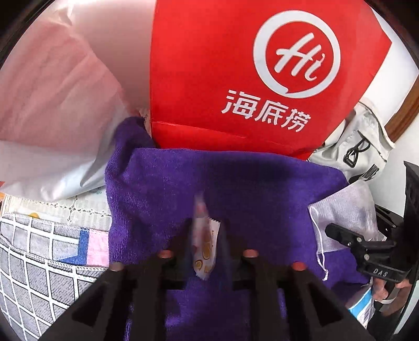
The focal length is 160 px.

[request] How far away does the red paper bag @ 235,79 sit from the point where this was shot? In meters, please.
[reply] 0.106
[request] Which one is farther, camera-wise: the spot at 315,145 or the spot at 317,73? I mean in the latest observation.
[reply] spot at 315,145
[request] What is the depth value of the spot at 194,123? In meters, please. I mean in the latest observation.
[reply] 0.150
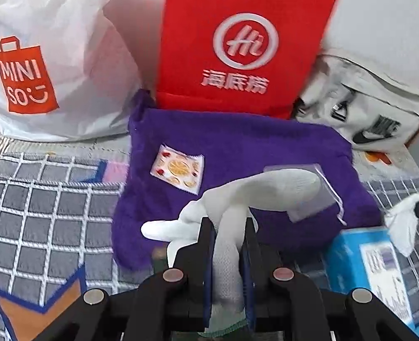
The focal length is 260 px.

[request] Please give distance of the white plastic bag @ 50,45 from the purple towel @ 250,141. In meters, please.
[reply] 0.314
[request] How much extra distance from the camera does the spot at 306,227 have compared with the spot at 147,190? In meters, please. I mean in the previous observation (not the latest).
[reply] 0.042
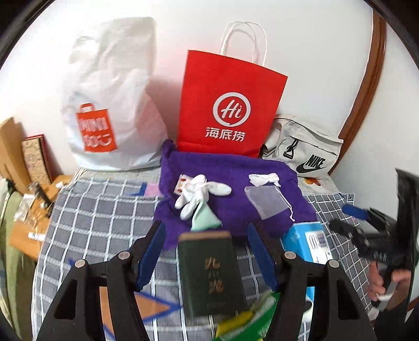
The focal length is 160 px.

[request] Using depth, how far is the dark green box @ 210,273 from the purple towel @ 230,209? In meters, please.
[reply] 0.164
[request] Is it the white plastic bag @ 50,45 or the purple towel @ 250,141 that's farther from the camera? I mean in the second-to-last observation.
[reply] purple towel
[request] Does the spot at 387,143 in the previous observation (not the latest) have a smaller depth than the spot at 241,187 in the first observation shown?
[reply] No
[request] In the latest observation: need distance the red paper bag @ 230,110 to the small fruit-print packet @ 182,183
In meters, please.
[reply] 0.192
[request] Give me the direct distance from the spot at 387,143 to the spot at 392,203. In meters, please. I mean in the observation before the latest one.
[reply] 0.137
